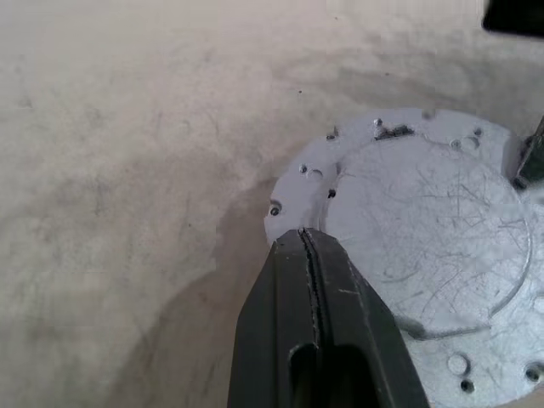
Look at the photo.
Operator: Okay, pixel (x=90, y=131) versus the lid at (x=425, y=229): which one's closer to the camera? Answer in a sentence.
Robot: Of pixel (x=90, y=131) and the lid at (x=425, y=229), the lower depth value goes to the lid at (x=425, y=229).
Operator: Is pixel (x=240, y=90) nearer the camera than pixel (x=297, y=217), or is it the reverse? Answer in a sentence.
Robot: Comparing pixel (x=240, y=90) with pixel (x=297, y=217), the nearer to the camera is pixel (x=297, y=217).
Operator: From where the camera stands, is pixel (x=82, y=238) or pixel (x=41, y=352) closer? Answer in a sentence.
Robot: From the camera's viewpoint, the closer of pixel (x=82, y=238) and pixel (x=41, y=352) is pixel (x=41, y=352).
Operator: From the camera's viewpoint, is pixel (x=447, y=225) closer in than pixel (x=104, y=230)?
Robot: Yes.
Operator: how far is the lid at (x=425, y=229) from pixel (x=90, y=131) in real life
Measure in meters. Answer in a sentence.
Robot: Between pixel (x=90, y=131) and the lid at (x=425, y=229), the distance is 0.153 m.
